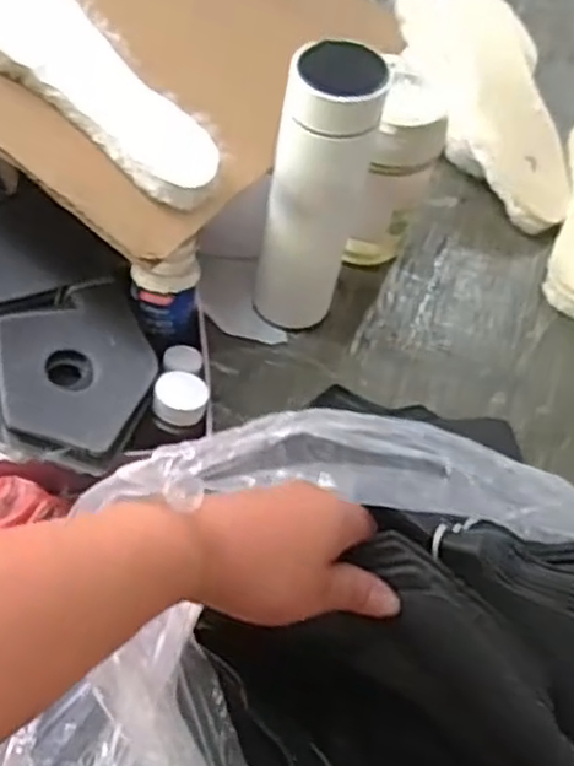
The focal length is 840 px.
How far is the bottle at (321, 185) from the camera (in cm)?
60.9
